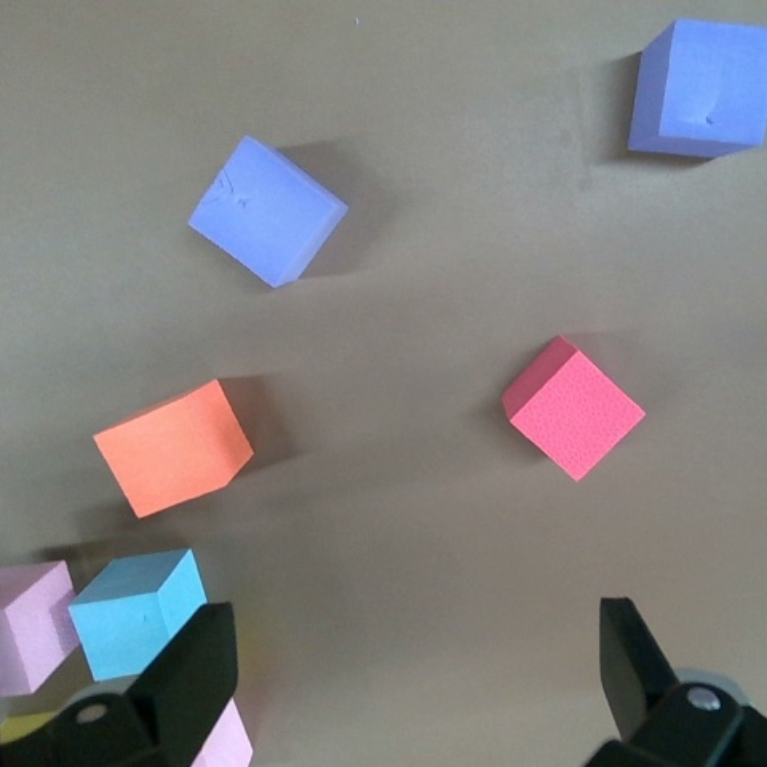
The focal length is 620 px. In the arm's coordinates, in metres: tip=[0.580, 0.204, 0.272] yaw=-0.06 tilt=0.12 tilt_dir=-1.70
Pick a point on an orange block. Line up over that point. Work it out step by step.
Orange block: at (173, 448)
Going straight down, the gripper lands at: (442, 380)
Offset right in the picture: about -0.165 m
Offset up in the picture: about -0.028 m
Picture right, in the arm's axes = (cos(yaw), sin(yaw)) = (cos(-0.06), sin(-0.06)) = (0.998, -0.060)
Picture up, in the arm's axes = (-sin(yaw), cos(yaw)) = (0.060, 0.998)
Move = offset right * picture right + offset up * picture up = -0.165 * (0.998, -0.060) + (-0.028) * (0.060, 0.998) = (-0.166, -0.018) m
New position = tip + move = (0.580, 0.204) + (-0.166, -0.018) = (0.414, 0.186) m
Length of the move = sqrt((-0.166)^2 + (-0.018)^2) = 0.167 m
Lined up before moving (within 0.02 m)? 0.167 >= 0.02, so no
